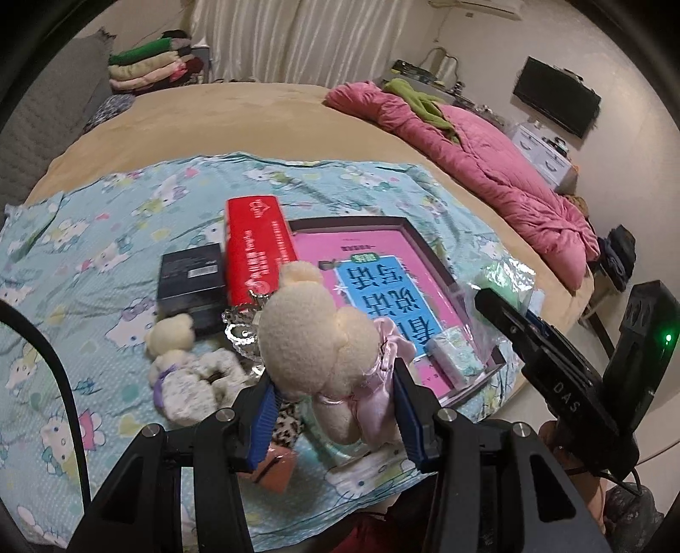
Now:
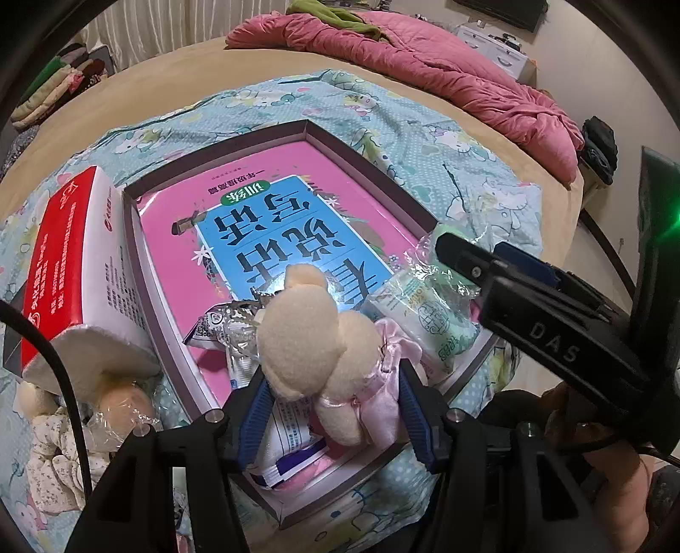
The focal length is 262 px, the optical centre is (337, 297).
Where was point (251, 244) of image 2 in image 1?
[370, 292]
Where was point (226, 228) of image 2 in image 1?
[354, 277]
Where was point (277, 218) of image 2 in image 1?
[384, 281]
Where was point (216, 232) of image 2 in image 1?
[348, 277]
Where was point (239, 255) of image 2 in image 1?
[363, 297]
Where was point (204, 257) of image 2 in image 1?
[342, 291]
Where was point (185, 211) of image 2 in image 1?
[327, 256]
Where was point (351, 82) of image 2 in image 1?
[429, 184]
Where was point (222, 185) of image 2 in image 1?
[350, 247]
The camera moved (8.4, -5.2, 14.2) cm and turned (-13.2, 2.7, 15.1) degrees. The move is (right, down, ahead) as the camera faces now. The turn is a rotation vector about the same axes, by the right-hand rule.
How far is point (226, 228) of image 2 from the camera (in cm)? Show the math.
Match in image 1: (354, 277)
Lens distortion: too large to triangulate
Depth ≈ 20.3 cm
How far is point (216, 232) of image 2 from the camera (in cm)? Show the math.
Match in image 1: (348, 277)
Lens distortion: too large to triangulate
Depth ≈ 20.0 cm
